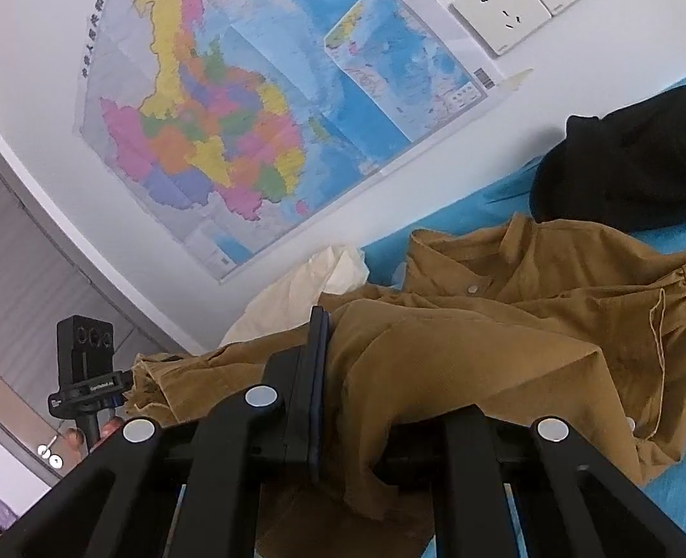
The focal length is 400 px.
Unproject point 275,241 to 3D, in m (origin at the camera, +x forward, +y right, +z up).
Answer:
(0.799, -0.137, 0.074)

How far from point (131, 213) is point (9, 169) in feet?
2.912

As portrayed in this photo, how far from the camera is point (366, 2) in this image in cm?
36.5

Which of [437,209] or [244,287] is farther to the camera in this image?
[244,287]

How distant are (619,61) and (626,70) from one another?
0.013m

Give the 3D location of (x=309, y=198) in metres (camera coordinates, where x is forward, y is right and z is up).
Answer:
(0.664, -0.057, 0.135)

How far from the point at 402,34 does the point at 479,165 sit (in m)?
0.190

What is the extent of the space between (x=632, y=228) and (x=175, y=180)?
2.723 ft

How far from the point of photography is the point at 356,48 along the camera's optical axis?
16.44 inches

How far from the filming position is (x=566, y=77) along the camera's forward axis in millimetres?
323

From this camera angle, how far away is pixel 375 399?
0.280 feet

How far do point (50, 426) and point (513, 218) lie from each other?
1741mm

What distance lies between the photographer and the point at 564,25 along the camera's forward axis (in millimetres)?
283

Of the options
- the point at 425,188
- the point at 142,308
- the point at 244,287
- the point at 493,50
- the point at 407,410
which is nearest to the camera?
the point at 407,410

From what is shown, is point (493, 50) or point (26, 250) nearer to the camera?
point (493, 50)

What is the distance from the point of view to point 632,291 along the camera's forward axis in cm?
22.5

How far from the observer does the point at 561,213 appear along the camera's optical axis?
36.5 centimetres

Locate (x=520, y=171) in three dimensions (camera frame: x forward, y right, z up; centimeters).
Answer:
(45.4, 22.4, 12.9)

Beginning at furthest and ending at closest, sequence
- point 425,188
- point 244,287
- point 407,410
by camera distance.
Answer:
point 244,287
point 425,188
point 407,410

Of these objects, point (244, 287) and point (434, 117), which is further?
point (244, 287)

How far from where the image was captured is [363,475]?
0.080 meters

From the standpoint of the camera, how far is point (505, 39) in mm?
323

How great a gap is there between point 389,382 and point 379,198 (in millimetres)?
531
